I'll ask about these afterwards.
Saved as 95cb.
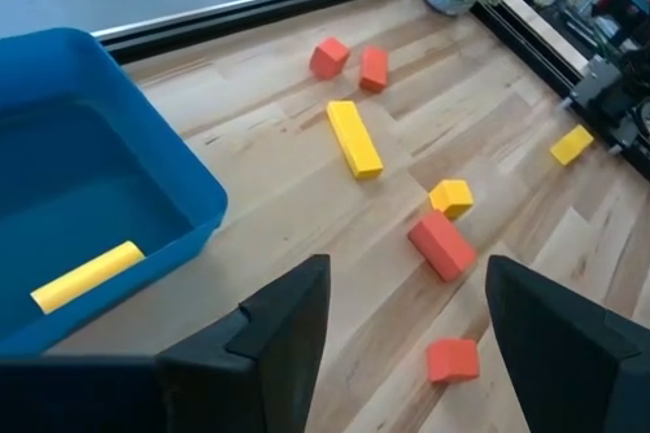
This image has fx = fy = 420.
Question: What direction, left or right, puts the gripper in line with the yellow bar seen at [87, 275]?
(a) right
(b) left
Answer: b

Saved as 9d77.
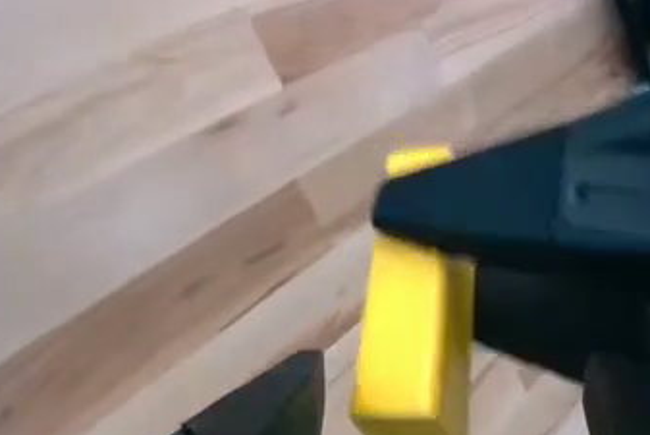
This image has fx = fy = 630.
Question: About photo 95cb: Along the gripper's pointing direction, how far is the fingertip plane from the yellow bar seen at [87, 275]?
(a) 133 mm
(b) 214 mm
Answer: a

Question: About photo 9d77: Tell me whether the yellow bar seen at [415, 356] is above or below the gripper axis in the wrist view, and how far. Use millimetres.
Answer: up: 5 mm

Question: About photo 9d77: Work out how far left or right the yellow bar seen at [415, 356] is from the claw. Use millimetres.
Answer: left: 9 mm

